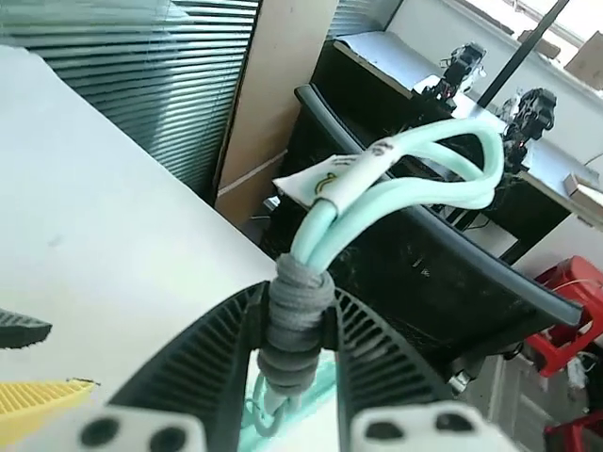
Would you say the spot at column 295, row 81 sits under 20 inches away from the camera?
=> No
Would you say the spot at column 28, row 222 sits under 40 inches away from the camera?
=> Yes
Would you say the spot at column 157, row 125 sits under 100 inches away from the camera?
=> Yes
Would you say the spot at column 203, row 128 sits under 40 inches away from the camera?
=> No
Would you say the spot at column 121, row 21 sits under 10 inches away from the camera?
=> No
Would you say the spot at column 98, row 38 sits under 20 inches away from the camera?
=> No
